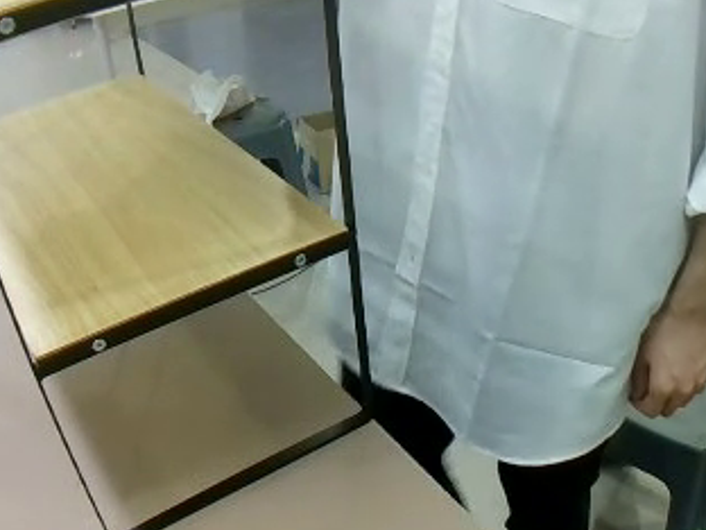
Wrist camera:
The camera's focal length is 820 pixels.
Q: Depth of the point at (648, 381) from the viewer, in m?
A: It's about 0.618 metres away.
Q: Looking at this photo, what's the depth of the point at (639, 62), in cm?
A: Its depth is about 50.4 centimetres.
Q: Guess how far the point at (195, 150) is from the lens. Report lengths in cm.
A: Around 61.7 centimetres.
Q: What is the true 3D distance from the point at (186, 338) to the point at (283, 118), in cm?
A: roughly 171.2 centimetres
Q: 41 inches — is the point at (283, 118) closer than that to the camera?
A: No.
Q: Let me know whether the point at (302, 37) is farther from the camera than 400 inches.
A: No.
